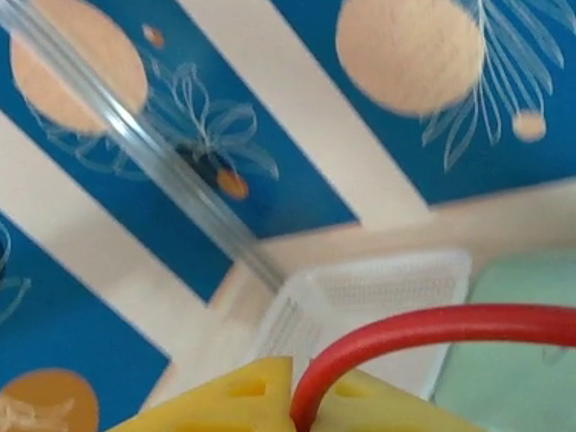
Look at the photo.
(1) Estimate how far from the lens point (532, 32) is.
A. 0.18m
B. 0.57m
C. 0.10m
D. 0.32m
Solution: B.
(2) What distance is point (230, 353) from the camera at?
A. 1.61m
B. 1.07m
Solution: B.
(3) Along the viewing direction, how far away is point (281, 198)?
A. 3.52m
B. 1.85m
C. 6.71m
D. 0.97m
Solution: D.
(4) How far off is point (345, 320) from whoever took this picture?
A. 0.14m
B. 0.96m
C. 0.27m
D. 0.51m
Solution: B.
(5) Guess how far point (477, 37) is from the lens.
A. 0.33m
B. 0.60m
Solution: B.
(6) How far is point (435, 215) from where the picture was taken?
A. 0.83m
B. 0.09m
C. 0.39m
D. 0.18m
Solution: A.
